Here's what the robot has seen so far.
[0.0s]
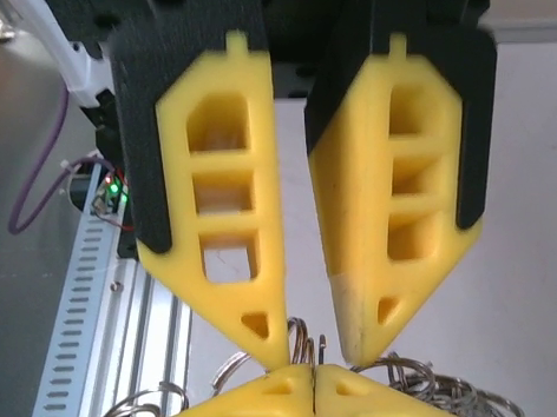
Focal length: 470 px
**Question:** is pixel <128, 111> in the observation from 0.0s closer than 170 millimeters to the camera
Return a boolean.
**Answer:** True

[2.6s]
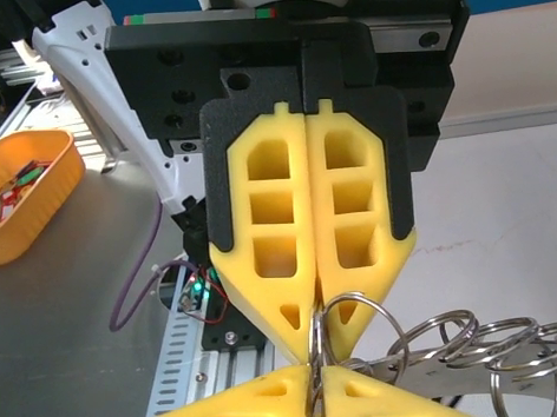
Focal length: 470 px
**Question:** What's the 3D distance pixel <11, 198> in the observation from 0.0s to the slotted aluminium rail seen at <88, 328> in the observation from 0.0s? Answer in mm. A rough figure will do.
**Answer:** About 188 millimeters

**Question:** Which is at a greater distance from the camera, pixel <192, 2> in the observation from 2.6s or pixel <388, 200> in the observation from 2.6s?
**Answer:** Pixel <192, 2> in the observation from 2.6s

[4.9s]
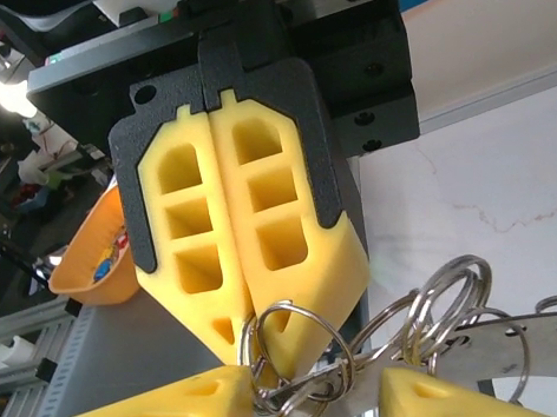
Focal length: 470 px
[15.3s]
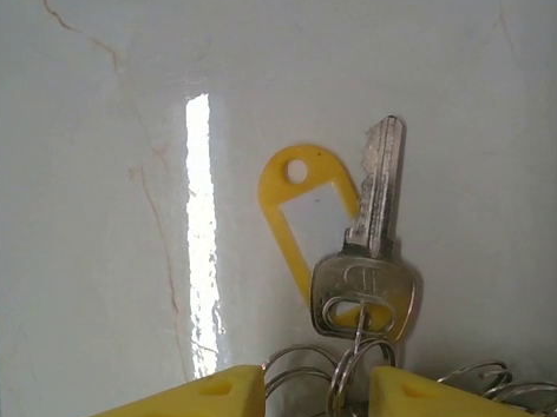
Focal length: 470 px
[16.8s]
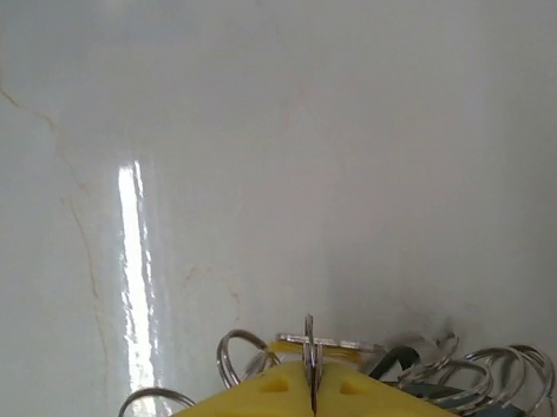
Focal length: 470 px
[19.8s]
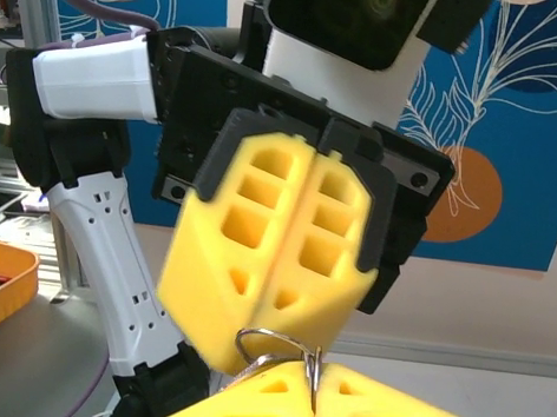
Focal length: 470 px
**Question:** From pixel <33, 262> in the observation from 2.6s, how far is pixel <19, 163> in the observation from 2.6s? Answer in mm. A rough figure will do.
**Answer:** About 230 millimeters

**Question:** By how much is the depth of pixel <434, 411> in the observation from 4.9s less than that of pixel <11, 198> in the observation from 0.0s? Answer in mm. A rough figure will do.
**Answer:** 458 millimeters

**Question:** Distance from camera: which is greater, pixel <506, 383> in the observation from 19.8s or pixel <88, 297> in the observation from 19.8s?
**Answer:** Pixel <88, 297> in the observation from 19.8s

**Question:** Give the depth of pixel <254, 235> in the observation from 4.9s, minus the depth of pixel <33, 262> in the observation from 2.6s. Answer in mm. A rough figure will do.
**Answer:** -559 millimeters

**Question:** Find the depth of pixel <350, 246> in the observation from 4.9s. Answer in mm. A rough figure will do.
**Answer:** About 101 millimeters

